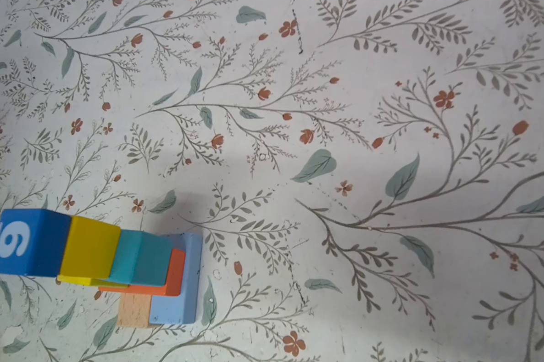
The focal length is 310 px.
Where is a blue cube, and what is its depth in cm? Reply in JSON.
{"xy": [141, 260], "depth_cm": 18.3}
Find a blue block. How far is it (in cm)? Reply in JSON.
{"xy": [32, 230], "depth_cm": 14.4}
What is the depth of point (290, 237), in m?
0.22
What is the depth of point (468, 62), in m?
0.21
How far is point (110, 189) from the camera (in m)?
0.28
